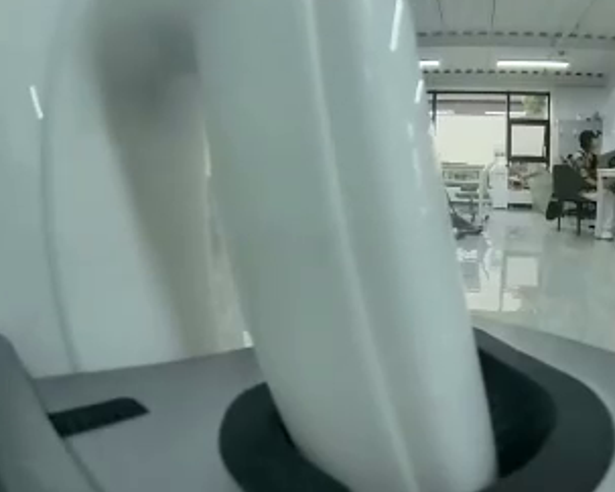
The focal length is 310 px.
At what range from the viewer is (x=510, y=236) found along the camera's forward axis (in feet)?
9.053

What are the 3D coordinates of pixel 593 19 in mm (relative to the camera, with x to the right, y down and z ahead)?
(3501, -2843, 2026)

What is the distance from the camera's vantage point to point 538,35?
2.862 metres

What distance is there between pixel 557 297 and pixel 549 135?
375.8cm

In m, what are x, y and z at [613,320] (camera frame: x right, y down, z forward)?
(1.343, 0.458, 0.985)

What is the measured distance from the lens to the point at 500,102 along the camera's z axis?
12.627ft

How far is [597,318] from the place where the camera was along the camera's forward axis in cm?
105.4

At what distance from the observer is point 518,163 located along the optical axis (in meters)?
3.935

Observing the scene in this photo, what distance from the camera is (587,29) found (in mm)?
2277

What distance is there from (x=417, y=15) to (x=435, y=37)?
66.8cm

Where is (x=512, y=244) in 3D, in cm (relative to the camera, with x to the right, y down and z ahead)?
(188.7, 7.7, 248.9)

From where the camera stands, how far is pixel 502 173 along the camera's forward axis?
163.16 inches

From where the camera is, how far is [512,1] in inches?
90.81

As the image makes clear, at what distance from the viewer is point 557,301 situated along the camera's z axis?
4.292ft
